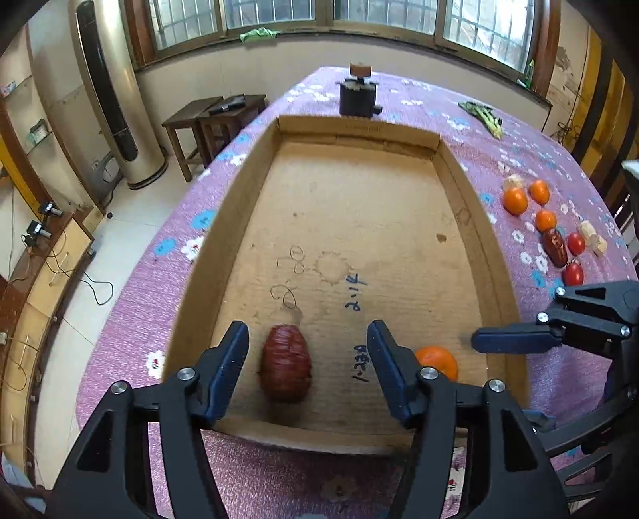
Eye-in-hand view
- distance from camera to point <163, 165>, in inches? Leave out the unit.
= 62.9
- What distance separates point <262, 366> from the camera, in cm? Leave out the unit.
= 12.7
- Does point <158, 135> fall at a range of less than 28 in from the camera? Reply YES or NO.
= NO
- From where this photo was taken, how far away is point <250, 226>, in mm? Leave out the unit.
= 199
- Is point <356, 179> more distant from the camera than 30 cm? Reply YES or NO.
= NO
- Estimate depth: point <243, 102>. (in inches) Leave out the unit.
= 42.9
